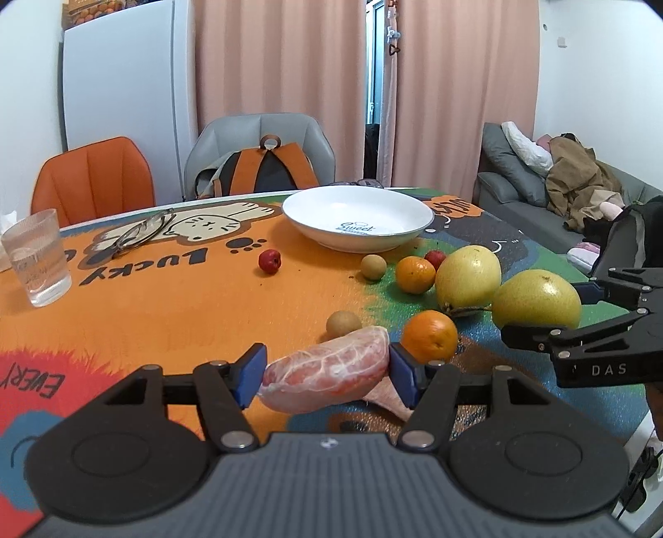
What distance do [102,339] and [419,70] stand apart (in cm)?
189.4

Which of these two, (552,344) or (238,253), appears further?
(238,253)

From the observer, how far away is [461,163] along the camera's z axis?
6.101ft

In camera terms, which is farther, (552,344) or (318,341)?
(318,341)

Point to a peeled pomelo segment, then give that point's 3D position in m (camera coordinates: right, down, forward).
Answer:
(327,368), at (0.000, 0.040, 0.128)

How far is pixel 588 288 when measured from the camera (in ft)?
0.595

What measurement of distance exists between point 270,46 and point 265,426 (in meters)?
1.670

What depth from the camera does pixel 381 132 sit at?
163.4cm

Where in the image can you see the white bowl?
[419,226]

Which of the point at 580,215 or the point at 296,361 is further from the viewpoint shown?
the point at 580,215

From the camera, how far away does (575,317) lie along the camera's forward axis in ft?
0.528

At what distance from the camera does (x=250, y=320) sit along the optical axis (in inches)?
10.18

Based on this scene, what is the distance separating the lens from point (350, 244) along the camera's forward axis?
0.338 meters

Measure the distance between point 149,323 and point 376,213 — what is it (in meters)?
0.349

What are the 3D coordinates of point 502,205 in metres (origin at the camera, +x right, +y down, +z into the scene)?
(1.159, -0.475, 1.772)

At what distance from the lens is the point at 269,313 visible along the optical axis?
268 mm

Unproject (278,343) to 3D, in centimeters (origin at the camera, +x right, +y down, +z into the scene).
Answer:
(-3.8, 5.2, 23.6)

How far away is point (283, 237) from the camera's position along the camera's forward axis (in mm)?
404

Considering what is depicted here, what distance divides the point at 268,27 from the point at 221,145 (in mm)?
910
